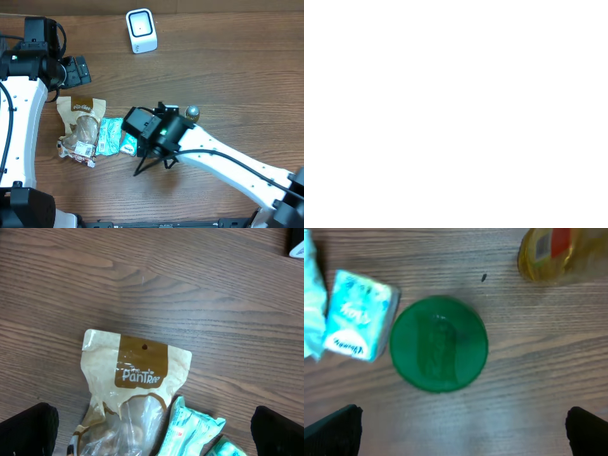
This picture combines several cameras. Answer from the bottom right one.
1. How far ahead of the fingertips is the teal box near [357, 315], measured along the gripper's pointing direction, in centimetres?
Approximately 10.4 centimetres.
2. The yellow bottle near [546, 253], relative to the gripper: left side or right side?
Right!
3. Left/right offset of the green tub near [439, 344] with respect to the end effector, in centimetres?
Maybe 1.9 centimetres to the left.
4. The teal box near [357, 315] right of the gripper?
nope
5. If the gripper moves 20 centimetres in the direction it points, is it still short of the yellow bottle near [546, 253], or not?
nope
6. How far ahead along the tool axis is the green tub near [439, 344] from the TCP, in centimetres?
It's 4.7 centimetres.
